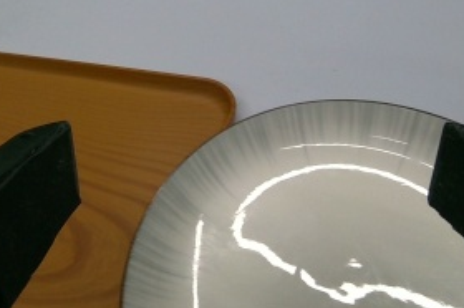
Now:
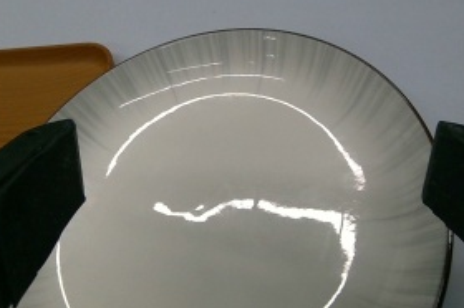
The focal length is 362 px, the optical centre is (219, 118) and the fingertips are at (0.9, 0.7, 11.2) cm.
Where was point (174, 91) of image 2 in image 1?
[307, 151]
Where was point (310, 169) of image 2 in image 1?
out of view
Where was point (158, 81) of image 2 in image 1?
[291, 137]
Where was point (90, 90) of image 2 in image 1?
[227, 134]
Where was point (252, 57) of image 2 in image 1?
[397, 135]
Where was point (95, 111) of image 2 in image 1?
[227, 156]
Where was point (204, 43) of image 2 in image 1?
[348, 110]
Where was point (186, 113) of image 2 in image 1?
[319, 177]
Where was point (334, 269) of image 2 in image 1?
out of view
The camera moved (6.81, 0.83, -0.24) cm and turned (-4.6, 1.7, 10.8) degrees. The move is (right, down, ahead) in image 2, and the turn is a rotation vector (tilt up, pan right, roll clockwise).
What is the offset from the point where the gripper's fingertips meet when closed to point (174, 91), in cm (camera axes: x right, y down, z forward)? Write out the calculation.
In image 1: (307, 151)
Lens distortion: small
Corrected for the turn = (307, 151) rotated by (4.6, -1.7, -10.8) degrees = (297, 106)
Disparity in x = 297 - 174 = 123 px
Pixels from centre = 297 - 219 = 78 px
Depth = (focal length * move right - pixels from centre * move ahead) / disparity = (362 * 6.81 - 78 * (-0.24)) / 123 = (2465.22 - (-18.72)) / 123 = 2483.94 / 123 = 20.2 cm
Right of the camera = (x - centre x) * depth / focal length = (174 - 219) * 20.2 / 362 = -2.5 cm
Down from the camera = (y - centre y) * depth / focal length = (91 - 118) * 20.2 / 362 = -1.5 cm
Offset = (right, down, depth) - fingertips = (-2.5, -1.5, 20.2) - (0.9, 0.7, 11.2) = (-3.4, -2.2, 9.0) cm
Would closing now pinch that exact spot? no
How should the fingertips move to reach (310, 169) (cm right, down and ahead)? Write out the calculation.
In image 1: out of view, so can't triangulate
Depth by eye ~ 15.6 cm
Right of the camera = (x - centre x) * depth / focal length = (310 - 219) * 15.6 / 362 = 3.9 cm
Down from the camera = (y - centre y) * depth / focal length = (169 - 118) * 15.6 / 362 = 2.2 cm
Offset = (right, down, depth) - fingertips = (3.9, 2.2, 15.6) - (0.9, 0.7, 11.2) = (3.0, 1.5, 4.4) cm
Would closing now pinch that exact spot? no
